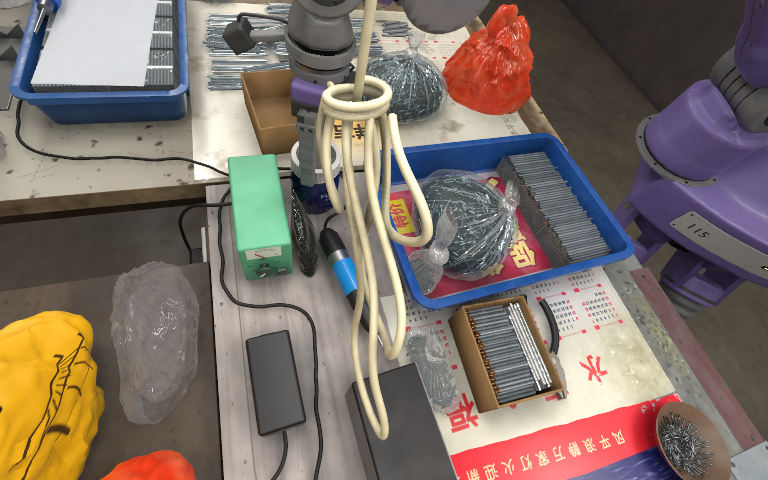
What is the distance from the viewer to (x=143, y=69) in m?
0.567

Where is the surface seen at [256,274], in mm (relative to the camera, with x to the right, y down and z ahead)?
(-167, 45, 479)

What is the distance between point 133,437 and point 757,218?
0.993 metres

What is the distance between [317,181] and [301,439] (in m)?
0.314

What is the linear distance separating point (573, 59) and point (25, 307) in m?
2.967

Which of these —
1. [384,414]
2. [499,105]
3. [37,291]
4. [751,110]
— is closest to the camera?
[384,414]

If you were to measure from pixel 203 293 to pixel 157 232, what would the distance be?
0.970m

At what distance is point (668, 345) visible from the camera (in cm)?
56.7

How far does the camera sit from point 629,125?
2205 millimetres

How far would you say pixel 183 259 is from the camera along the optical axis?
4.141 feet

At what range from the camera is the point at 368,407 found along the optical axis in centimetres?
30.6

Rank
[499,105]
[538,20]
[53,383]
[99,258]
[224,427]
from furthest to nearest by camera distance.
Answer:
[538,20] → [99,258] → [499,105] → [224,427] → [53,383]

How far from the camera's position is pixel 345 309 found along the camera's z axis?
0.498 meters

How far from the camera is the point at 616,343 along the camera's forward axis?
0.551 metres

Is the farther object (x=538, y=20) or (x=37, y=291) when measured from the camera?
(x=538, y=20)

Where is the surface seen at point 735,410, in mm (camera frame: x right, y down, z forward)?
(509, 247, 531)

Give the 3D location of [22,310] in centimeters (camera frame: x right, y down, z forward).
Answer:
(-44.3, 8.6, 45.0)

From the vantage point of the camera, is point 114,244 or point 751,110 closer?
point 751,110

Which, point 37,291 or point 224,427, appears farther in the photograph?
point 37,291

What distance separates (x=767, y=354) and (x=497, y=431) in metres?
1.829

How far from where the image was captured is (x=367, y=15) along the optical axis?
0.625 feet

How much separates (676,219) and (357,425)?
69.0 cm

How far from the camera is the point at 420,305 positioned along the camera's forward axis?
0.486 metres
